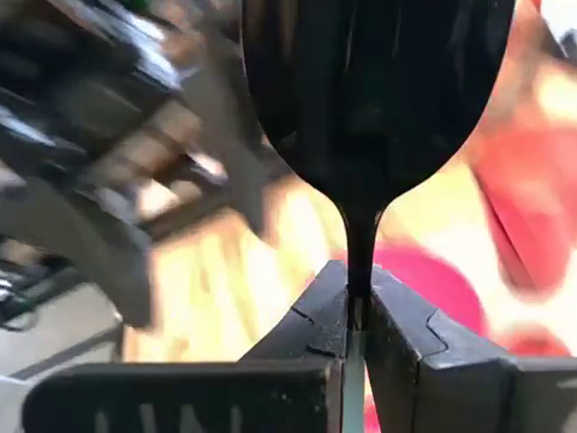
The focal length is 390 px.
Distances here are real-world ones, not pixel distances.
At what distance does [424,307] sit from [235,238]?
0.535 meters

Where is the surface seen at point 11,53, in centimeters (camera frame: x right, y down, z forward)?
(-9.2, -5.5, 14.1)

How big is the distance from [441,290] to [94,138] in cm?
33.7

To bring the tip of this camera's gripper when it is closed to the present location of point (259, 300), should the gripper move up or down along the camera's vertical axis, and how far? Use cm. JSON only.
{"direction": "down", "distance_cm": 8.7}

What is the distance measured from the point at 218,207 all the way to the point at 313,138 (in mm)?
583

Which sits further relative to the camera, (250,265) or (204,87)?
(250,265)

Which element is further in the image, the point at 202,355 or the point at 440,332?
the point at 202,355

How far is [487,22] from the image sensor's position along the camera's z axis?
67 mm

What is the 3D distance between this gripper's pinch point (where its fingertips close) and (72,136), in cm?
12.8

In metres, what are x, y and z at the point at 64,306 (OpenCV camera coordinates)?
(-0.365, 0.147, 0.685)

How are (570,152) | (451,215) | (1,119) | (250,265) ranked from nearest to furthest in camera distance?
(1,119) < (570,152) < (451,215) < (250,265)

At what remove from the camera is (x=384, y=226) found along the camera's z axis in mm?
491

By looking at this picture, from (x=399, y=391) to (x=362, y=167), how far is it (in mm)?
44

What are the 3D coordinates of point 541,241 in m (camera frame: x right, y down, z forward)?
(0.197, 0.019, 0.284)

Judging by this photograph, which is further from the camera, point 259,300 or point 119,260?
point 259,300

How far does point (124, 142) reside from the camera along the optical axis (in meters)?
0.169

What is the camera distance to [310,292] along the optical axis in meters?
0.084

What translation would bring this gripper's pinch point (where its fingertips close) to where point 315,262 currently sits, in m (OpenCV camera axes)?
(0.013, 0.041, 0.393)

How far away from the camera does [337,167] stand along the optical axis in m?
0.082

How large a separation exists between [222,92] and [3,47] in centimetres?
7.1

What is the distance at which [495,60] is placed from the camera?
7.0 centimetres

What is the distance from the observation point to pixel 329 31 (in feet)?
0.233

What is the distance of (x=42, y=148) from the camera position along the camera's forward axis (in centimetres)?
15.5

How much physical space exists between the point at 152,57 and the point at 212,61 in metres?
0.028

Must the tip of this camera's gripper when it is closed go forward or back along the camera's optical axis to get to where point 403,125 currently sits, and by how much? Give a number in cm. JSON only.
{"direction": "back", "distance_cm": 3.0}

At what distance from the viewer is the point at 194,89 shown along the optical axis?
157 millimetres

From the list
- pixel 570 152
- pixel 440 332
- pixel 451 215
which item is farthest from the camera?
pixel 451 215
